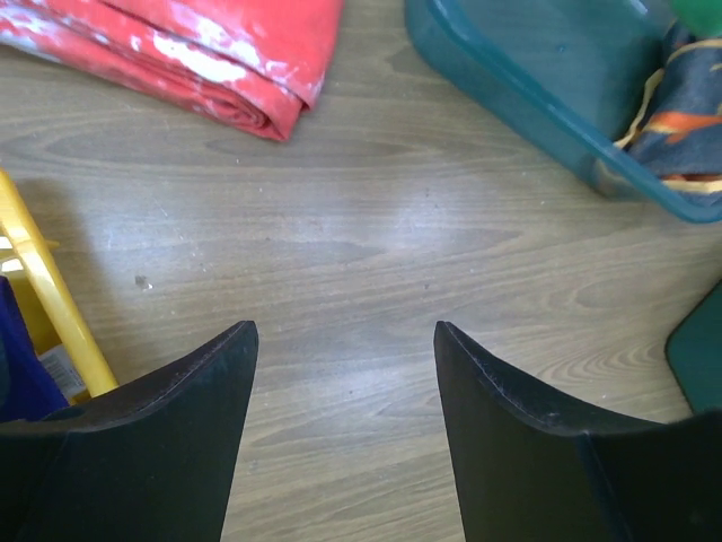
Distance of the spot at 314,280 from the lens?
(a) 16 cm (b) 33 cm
b
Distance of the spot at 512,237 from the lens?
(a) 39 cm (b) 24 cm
a
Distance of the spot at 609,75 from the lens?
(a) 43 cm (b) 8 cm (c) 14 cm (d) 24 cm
a
